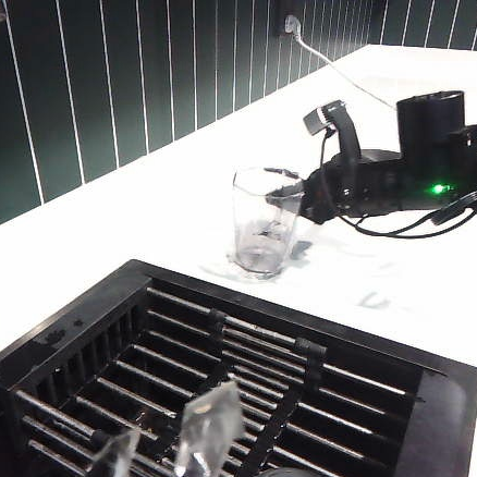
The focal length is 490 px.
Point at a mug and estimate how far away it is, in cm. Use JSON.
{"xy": [263, 222], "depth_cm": 54.2}
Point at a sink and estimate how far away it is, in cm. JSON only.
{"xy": [450, 382], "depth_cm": 43.0}
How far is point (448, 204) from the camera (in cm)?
48.7
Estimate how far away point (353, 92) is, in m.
1.336
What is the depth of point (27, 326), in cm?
50.9
